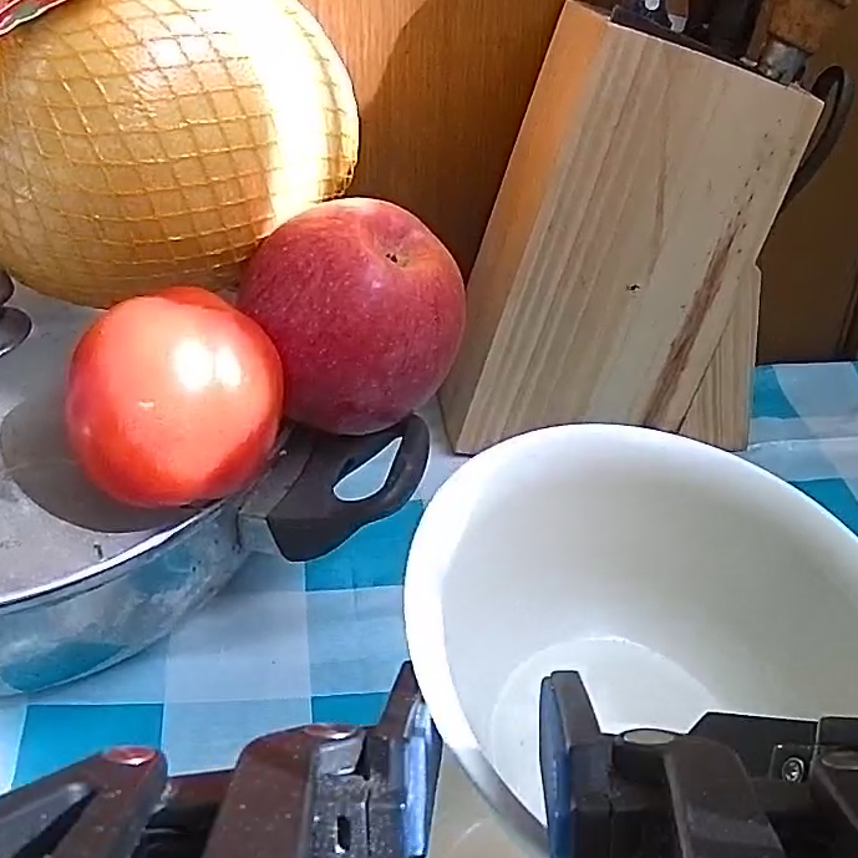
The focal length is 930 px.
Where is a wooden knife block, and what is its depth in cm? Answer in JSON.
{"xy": [651, 161], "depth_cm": 37.8}
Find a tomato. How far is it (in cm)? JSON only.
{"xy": [174, 386], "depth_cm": 24.7}
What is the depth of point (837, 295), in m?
0.532
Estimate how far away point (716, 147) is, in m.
0.378
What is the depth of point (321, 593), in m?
0.375
